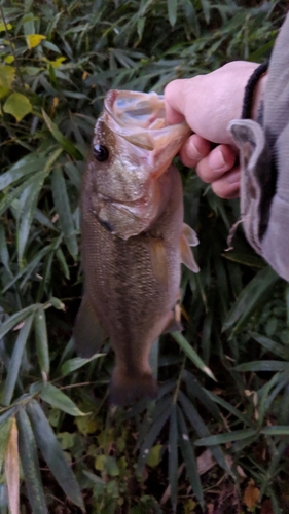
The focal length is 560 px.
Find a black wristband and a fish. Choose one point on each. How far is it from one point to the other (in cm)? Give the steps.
Black wristband: pixel (252, 90), depth ≈ 40.2 cm
Fish: pixel (133, 239), depth ≈ 50.0 cm
Gap across the image ≈ 13.5 cm
Depth gap = 50.0 - 40.2 = 9.8 cm
Total distance = sqrt(gap across the image^2 + depth gap^2) = sqrt(13.5^2 + 9.8^2) = 16.7 cm
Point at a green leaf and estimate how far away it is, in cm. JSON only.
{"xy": [53, 453], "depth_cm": 63.7}
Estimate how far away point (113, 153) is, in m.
0.478
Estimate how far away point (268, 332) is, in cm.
74.2
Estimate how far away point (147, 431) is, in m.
0.790
